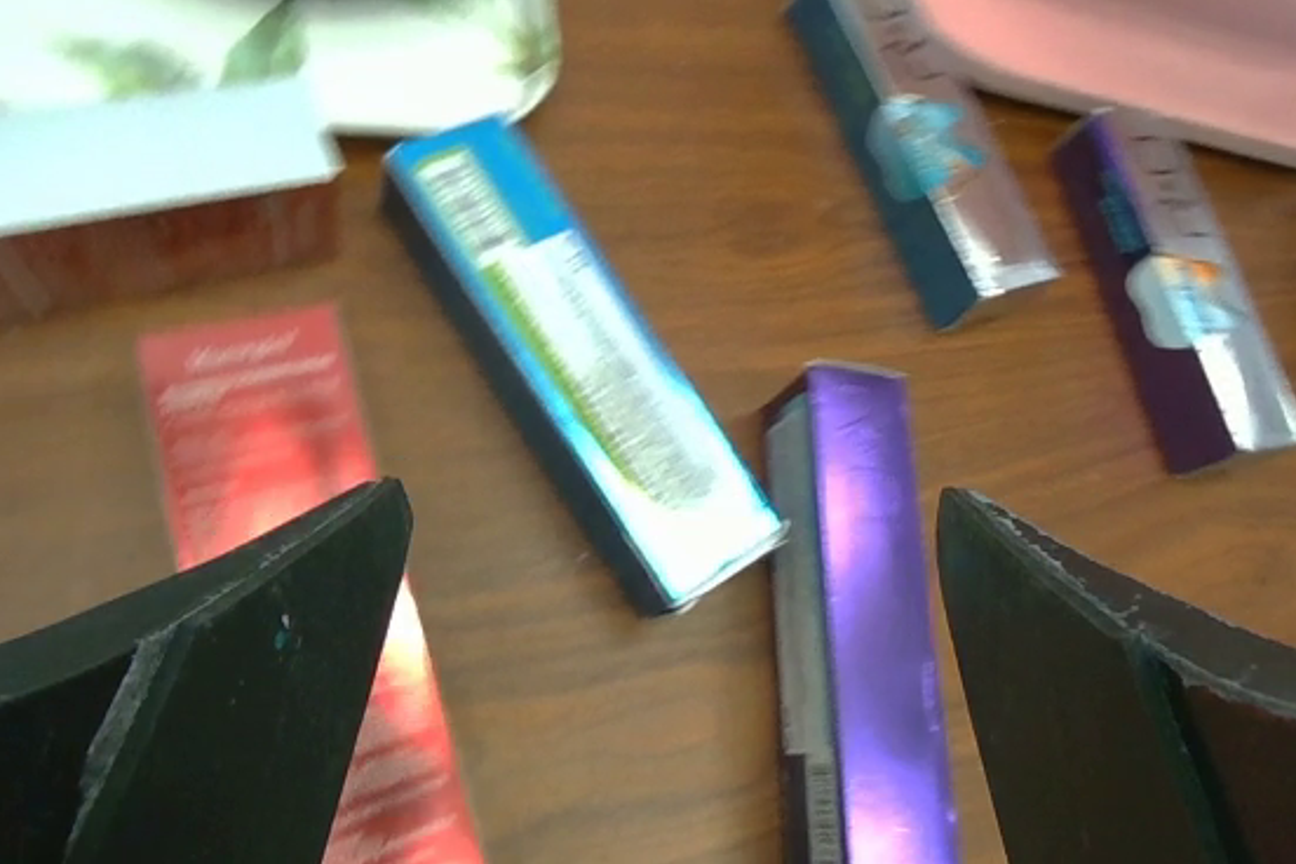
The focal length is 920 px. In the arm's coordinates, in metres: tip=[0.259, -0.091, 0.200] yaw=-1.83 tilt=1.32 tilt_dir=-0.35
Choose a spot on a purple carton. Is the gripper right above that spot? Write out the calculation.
Purple carton: pixel (858, 653)
Where the gripper would land: (505, 664)
Offset right in the picture ~ 0.108 m
Offset up in the picture ~ 0.003 m
Picture right, in the arm's axes = (cos(yaw), sin(yaw)) = (cos(-1.83), sin(-1.83)) = (-0.256, -0.967)
Picture up, in the arm's axes = (-sin(yaw), cos(yaw)) = (0.967, -0.256)
Move = offset right * picture right + offset up * picture up = 0.108 * (-0.256, -0.967) + 0.003 * (0.967, -0.256) = (-0.025, -0.105) m
Goal = tip + move = (0.259, -0.091) + (-0.025, -0.105) = (0.234, -0.196) m
Distance to move = sqrt((-0.025)**2 + (-0.105)**2) = 0.108 m
Lined up (within 0.02 m)? 0.108 >= 0.02, so no
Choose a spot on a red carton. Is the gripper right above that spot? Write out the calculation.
Red carton: pixel (259, 442)
Where the gripper would land: (505, 664)
Offset right in the picture ~ -0.083 m
Offset up in the picture ~ 0.052 m
Picture right, in the arm's axes = (cos(yaw), sin(yaw)) = (cos(-1.83), sin(-1.83)) = (-0.256, -0.967)
Picture up, in the arm's axes = (-sin(yaw), cos(yaw)) = (0.967, -0.256)
Move = offset right * picture right + offset up * picture up = -0.083 * (-0.256, -0.967) + 0.052 * (0.967, -0.256) = (0.072, 0.067) m
Goal = tip + move = (0.259, -0.091) + (0.072, 0.067) = (0.331, -0.024) m
Distance to move = sqrt(0.072**2 + 0.067**2) = 0.098 m
Lined up (within 0.02 m)? 0.098 >= 0.02, so no
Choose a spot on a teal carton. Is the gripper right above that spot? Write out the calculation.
Teal carton: pixel (576, 360)
Where the gripper would land: (505, 664)
Offset right in the picture ~ 0.008 m
Offset up in the picture ~ 0.095 m
Picture right, in the arm's axes = (cos(yaw), sin(yaw)) = (cos(-1.83), sin(-1.83)) = (-0.256, -0.967)
Picture up, in the arm's axes = (-sin(yaw), cos(yaw)) = (0.967, -0.256)
Move = offset right * picture right + offset up * picture up = 0.008 * (-0.256, -0.967) + 0.095 * (0.967, -0.256) = (0.090, -0.032) m
Goal = tip + move = (0.259, -0.091) + (0.090, -0.032) = (0.349, -0.123) m
Distance to move = sqrt(0.090**2 + (-0.032)**2) = 0.096 m
Lined up (within 0.02 m)? 0.096 >= 0.02, so no
